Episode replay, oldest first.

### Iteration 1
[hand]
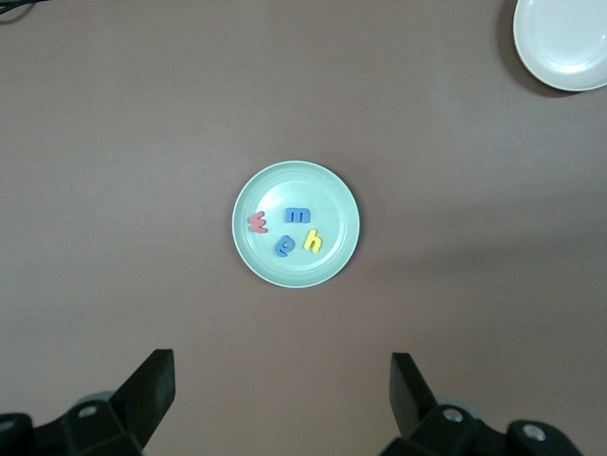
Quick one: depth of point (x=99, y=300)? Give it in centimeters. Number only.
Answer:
62.9

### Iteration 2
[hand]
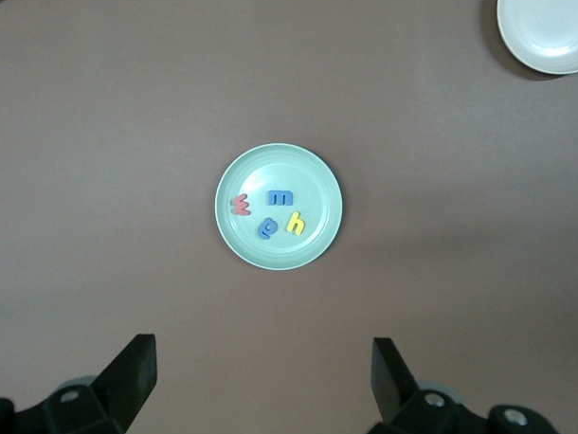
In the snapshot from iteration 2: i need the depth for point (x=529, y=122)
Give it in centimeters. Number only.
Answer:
57.5
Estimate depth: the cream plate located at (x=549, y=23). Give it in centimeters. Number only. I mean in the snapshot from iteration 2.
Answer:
55.0
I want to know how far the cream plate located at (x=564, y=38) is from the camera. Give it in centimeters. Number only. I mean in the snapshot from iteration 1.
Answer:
55.0
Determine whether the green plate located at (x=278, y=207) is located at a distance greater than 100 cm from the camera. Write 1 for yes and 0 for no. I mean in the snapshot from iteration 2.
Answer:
0
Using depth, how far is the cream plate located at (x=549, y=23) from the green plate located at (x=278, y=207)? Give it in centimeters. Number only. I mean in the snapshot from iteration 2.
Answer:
49.6
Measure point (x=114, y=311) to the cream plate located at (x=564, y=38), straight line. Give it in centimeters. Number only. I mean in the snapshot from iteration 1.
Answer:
84.2
